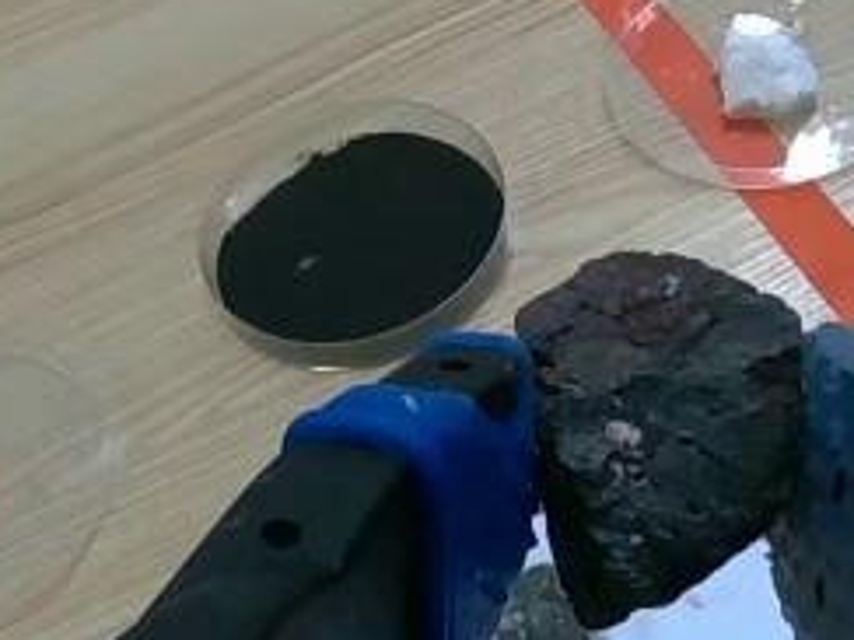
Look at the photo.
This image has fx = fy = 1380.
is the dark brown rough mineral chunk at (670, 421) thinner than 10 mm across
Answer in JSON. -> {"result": false}
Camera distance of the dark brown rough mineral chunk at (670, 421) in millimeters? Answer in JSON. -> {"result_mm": 139}
